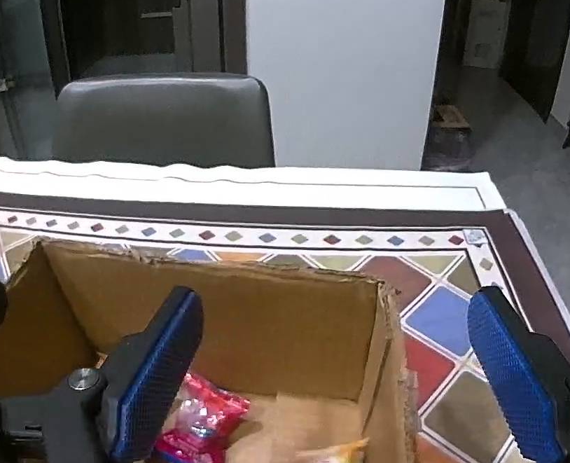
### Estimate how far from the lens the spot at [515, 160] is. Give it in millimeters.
The depth is 1987mm.

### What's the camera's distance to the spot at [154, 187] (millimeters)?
Roughly 579mm from the viewpoint.

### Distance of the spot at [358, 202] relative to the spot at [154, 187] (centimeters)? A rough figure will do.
Approximately 28cm.

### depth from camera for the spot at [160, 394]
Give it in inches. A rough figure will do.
The spot at [160, 394] sits about 4in away.

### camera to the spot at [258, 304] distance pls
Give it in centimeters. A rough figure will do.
Close to 26cm.

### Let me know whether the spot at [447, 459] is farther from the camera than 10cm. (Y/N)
Y

